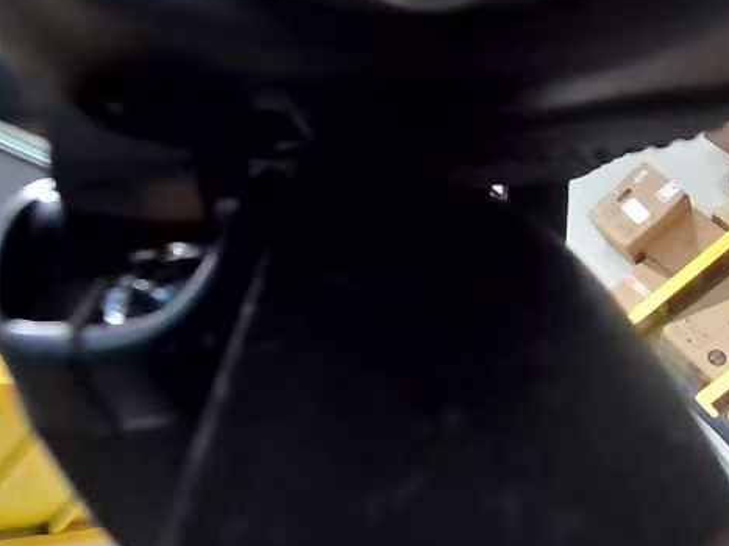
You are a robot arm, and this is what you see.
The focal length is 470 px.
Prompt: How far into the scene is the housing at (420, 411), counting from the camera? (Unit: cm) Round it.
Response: Looks like 5 centimeters.

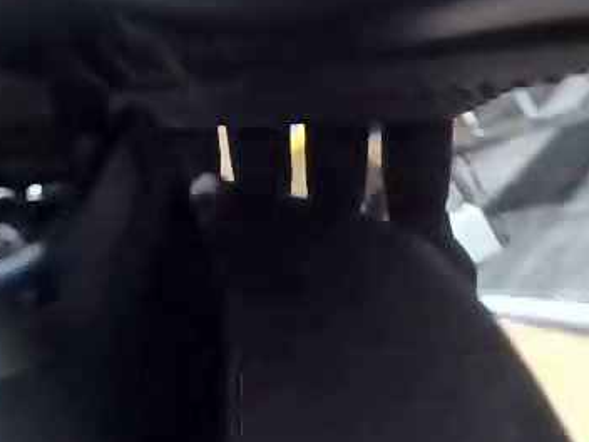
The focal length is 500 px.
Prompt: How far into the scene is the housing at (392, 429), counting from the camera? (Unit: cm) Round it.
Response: Looks like 8 centimeters.

